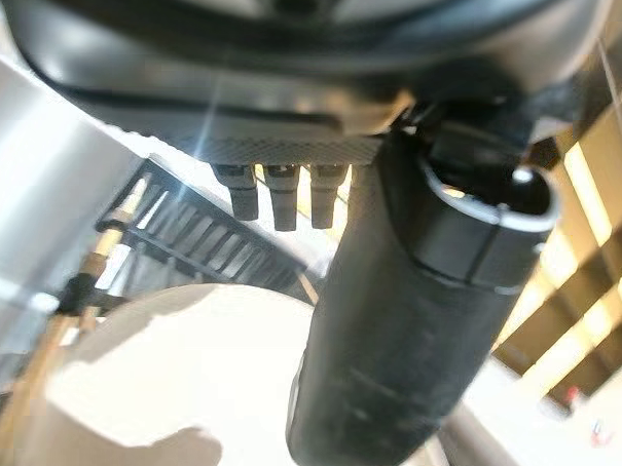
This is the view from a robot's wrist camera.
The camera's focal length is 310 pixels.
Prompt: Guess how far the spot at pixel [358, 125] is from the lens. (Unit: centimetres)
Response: Around 6.0 cm.

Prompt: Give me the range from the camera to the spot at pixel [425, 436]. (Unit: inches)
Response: Maybe 2.7 in.

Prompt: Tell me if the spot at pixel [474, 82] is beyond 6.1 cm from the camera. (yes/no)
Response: No

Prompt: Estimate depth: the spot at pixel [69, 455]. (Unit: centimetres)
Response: Roughly 11.7 cm from the viewpoint.

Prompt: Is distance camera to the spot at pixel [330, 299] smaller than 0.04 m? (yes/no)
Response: No

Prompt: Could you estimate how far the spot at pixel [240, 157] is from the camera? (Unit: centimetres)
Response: The camera is 8.0 cm from the spot at pixel [240, 157].

